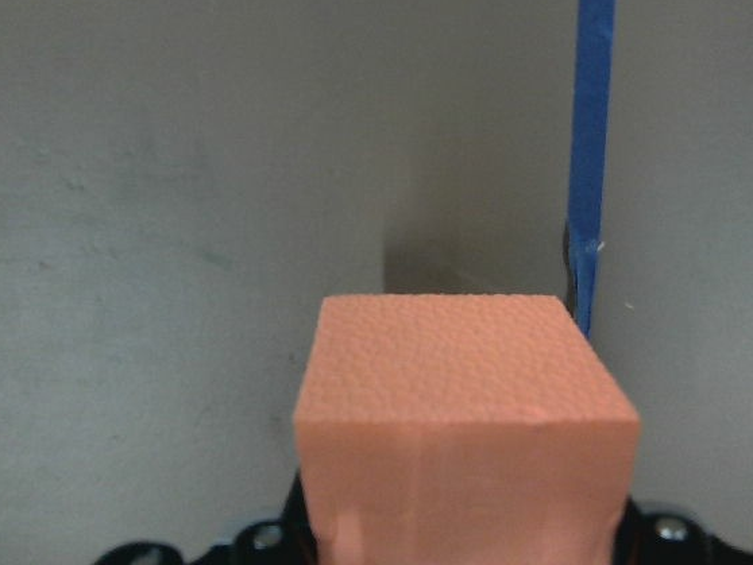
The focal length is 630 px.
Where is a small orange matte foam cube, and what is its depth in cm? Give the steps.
Location: (467, 433)
Edge pixels: (296, 430), (638, 430)
Apparent span = 638 - 296 = 342 px
Actual span: about 6.3 cm
Distance = focal length * actual span / apparent span = 630 * 6.3 / 342 = 11.6 cm
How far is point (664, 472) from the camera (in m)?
0.203
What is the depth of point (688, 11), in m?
0.168
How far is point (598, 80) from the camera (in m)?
0.172
